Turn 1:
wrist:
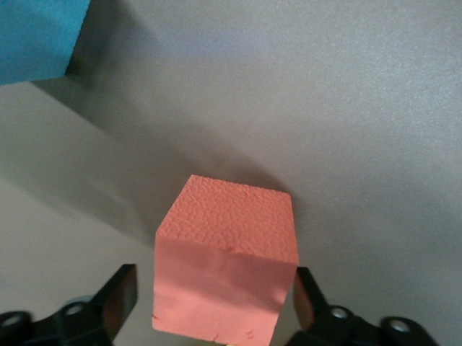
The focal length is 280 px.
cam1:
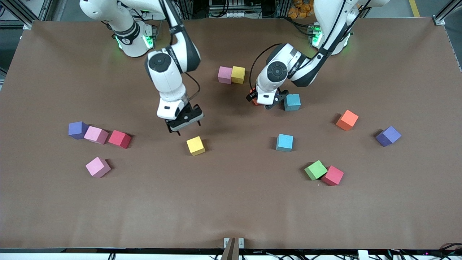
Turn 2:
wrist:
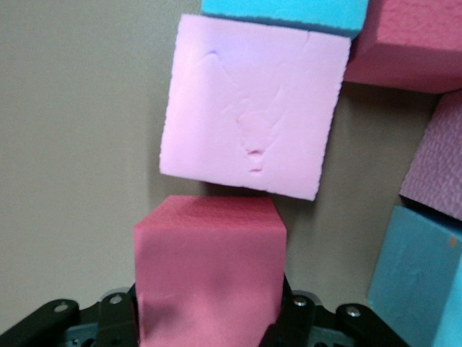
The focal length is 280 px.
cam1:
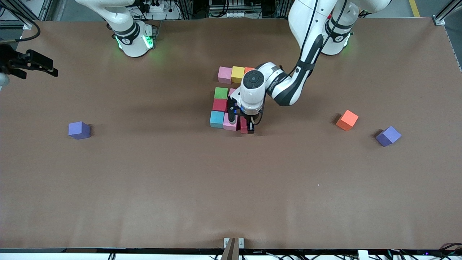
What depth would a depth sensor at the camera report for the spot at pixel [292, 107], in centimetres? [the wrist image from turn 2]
10.3
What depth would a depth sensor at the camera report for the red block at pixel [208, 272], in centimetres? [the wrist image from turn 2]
10.8
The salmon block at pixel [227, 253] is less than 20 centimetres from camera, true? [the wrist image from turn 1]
Yes
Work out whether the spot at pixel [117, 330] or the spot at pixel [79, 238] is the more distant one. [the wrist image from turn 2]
spot at pixel [79, 238]
